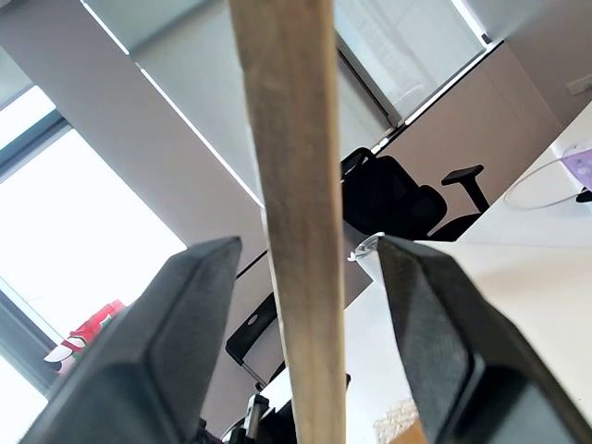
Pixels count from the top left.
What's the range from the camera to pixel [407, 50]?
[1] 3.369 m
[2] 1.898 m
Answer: 2
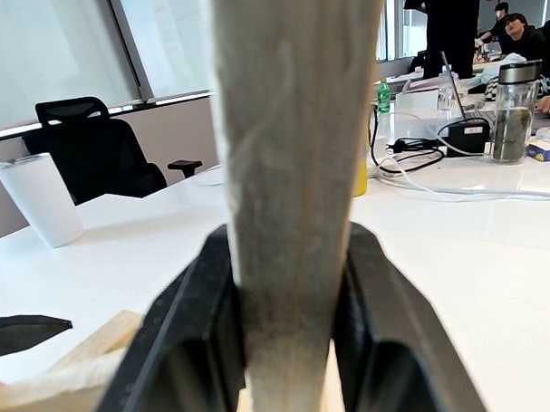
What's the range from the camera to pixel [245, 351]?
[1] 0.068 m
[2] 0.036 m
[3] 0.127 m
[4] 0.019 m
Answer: 1
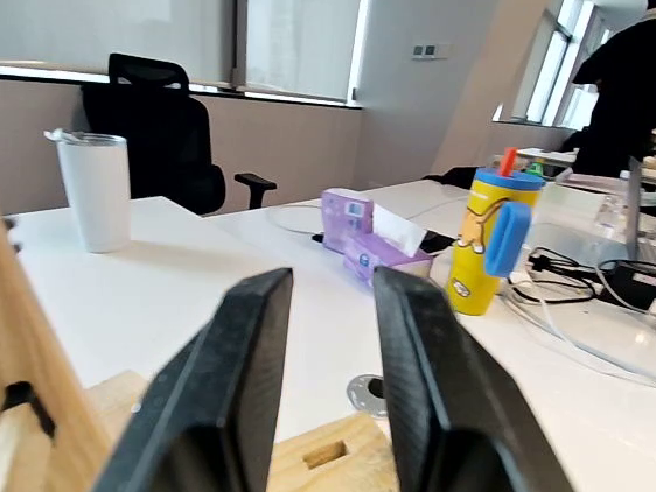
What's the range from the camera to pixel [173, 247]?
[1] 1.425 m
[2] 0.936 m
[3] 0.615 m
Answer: 3
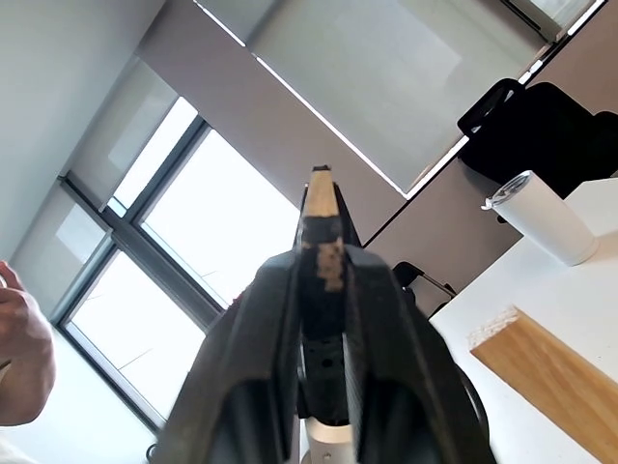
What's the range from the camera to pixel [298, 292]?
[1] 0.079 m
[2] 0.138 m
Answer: 1
